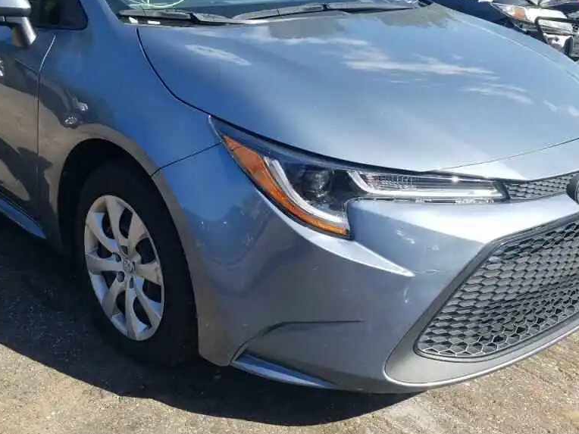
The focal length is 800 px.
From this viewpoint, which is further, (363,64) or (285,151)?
(363,64)

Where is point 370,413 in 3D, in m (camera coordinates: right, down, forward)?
(0.27, 0.66, 2.75)

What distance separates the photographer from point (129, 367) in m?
2.87

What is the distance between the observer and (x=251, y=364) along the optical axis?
245 cm

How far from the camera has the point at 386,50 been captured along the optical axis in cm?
282

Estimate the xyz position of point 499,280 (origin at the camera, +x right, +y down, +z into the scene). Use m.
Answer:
(0.60, 0.18, 2.38)

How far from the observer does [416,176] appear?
2258mm

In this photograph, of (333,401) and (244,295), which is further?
(333,401)

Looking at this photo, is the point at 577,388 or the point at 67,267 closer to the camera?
the point at 577,388

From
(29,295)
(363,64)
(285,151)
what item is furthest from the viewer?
(29,295)

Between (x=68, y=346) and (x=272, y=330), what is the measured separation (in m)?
1.01

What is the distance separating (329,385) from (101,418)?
30.2 inches

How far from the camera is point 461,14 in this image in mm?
3633

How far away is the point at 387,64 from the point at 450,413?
1187mm

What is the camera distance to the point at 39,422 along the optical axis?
8.43ft

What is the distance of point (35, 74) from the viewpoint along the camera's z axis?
2.95 meters

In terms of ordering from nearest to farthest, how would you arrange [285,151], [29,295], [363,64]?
1. [285,151]
2. [363,64]
3. [29,295]

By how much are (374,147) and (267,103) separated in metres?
0.34

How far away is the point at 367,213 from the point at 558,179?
63 centimetres

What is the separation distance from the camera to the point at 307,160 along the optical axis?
2.24m

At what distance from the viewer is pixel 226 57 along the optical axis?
2576 mm

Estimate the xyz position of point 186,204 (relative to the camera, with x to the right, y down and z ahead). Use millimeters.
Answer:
(-307, -38, 2366)

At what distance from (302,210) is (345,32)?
100cm
